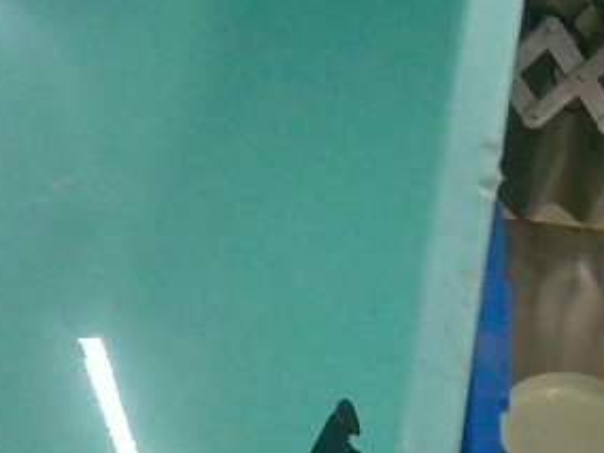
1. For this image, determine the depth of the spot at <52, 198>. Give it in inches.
Approx. 6.7 in
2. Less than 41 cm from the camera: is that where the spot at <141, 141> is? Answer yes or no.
Yes
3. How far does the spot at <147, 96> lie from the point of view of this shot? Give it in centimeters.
Approx. 16.8 cm
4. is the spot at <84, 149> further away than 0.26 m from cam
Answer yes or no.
No
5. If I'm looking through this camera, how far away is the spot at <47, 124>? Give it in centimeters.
Approx. 17.2 cm
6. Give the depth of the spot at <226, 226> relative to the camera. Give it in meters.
Approx. 0.159 m
